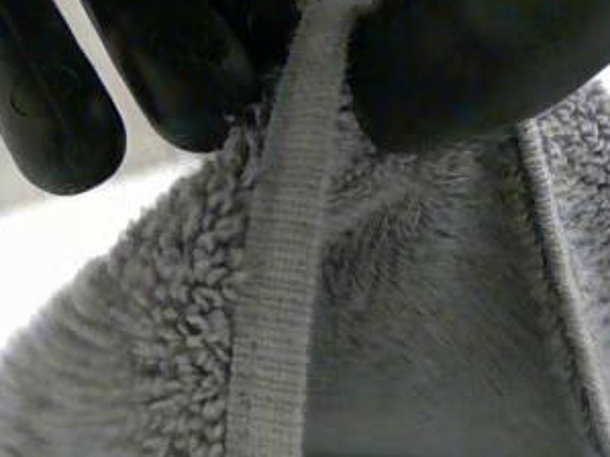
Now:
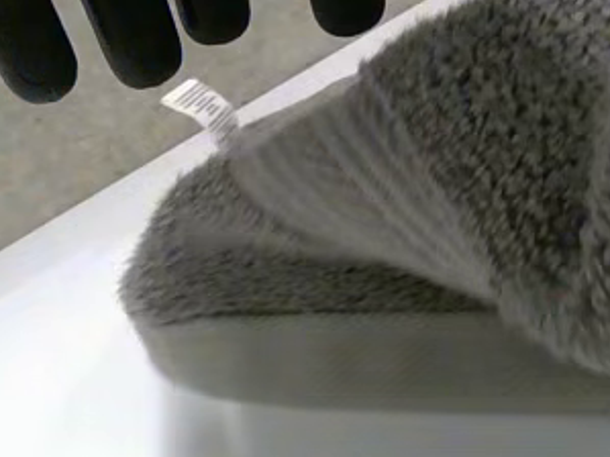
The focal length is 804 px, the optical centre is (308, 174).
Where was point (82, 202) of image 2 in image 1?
out of view
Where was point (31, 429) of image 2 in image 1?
out of view
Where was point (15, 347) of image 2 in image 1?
out of view
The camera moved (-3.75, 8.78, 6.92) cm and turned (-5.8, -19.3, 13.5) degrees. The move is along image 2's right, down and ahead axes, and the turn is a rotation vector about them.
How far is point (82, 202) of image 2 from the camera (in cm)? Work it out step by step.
Match in image 1: out of view, so can't triangulate
Estimated depth ≈ 58.5 cm
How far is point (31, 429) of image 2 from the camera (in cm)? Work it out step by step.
Match in image 1: out of view, so can't triangulate
Estimated depth ≈ 28.0 cm
